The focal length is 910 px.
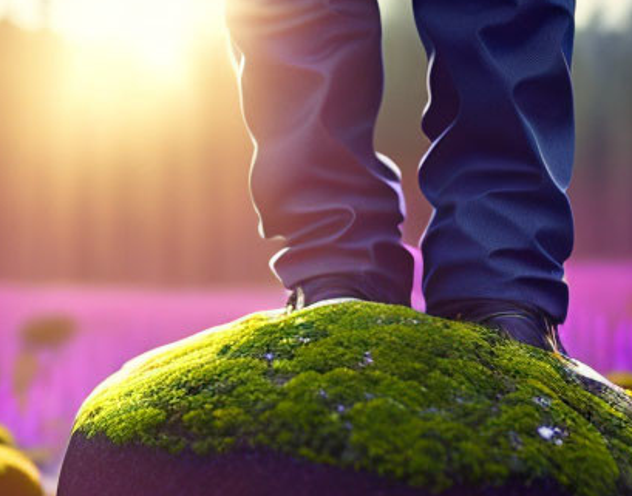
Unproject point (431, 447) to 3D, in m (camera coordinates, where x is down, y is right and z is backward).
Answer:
(0.41, 0.24, -1.85)

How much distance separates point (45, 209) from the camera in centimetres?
1340

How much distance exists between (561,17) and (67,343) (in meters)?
5.62

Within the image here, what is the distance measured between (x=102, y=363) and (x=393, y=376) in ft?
15.5

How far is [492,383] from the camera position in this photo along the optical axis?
2093 millimetres

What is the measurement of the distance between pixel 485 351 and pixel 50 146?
12.5 metres

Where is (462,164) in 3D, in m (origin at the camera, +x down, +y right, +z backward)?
(-0.21, 0.38, -2.46)

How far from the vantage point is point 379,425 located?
74.5 inches

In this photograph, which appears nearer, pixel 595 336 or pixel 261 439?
pixel 261 439

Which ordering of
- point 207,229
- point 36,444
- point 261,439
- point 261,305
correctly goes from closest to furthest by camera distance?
point 261,439 → point 36,444 → point 261,305 → point 207,229

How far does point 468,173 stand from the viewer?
2432mm

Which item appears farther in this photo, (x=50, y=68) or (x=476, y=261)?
(x=50, y=68)

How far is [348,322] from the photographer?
2.27 meters

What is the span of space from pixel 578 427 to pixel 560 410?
56 mm

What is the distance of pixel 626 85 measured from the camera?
46.3 ft

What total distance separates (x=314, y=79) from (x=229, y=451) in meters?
1.12

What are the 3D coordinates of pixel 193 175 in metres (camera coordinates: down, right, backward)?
(-1.08, -1.85, -13.75)

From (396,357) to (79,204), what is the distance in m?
12.0

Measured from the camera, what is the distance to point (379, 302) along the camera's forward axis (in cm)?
252

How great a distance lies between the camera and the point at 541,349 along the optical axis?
7.74ft

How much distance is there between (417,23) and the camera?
255 cm

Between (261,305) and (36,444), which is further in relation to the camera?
(261,305)

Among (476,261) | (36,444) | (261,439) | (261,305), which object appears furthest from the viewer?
(261,305)
